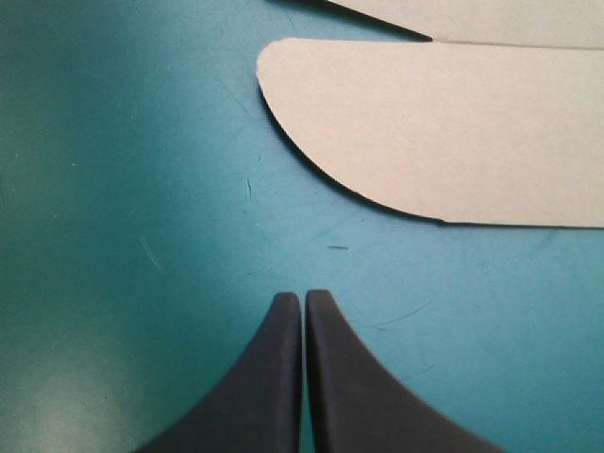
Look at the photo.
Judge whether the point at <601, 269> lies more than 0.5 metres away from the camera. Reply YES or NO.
NO
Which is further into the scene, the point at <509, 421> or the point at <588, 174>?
The farther one is the point at <588, 174>.
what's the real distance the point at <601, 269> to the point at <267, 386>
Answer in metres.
That's roughly 0.207 metres.
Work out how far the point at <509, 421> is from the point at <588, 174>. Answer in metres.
0.125 metres
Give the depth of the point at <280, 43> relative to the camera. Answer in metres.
The point at <280, 43> sits about 0.247 metres away.
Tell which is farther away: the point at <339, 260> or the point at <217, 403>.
The point at <339, 260> is deeper.
